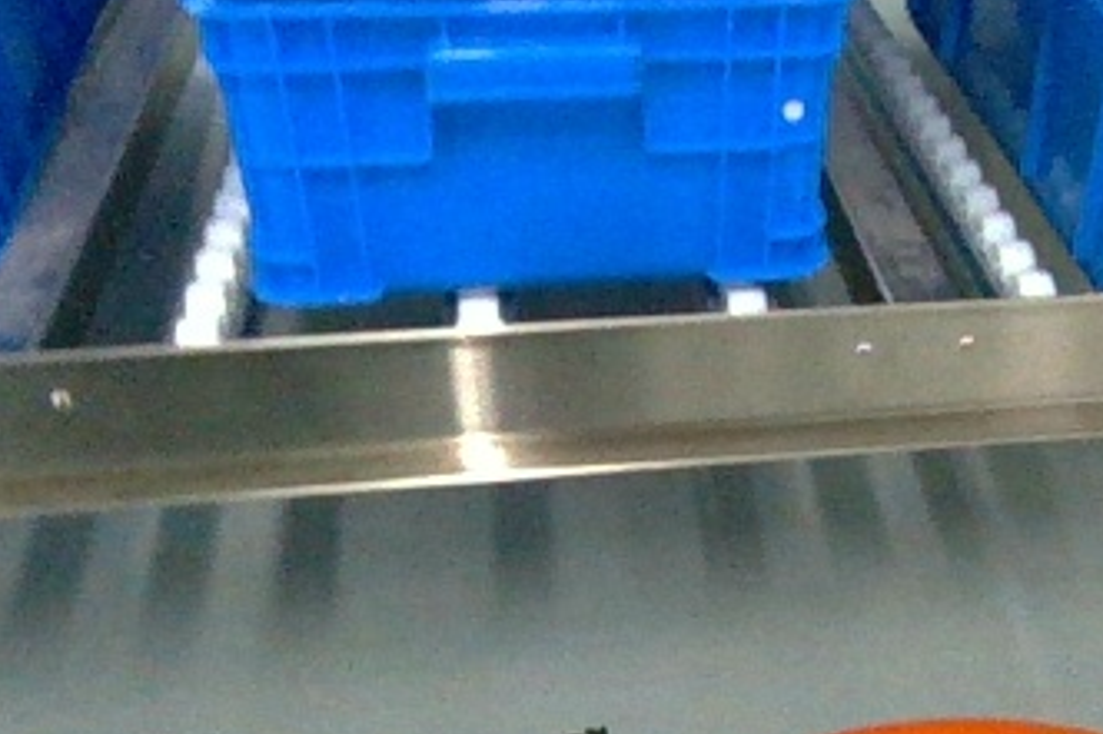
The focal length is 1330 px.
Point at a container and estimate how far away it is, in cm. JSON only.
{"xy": [622, 78], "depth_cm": 61.6}
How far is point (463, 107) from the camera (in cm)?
62.6
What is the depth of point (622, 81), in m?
0.617
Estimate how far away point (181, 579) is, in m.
0.976
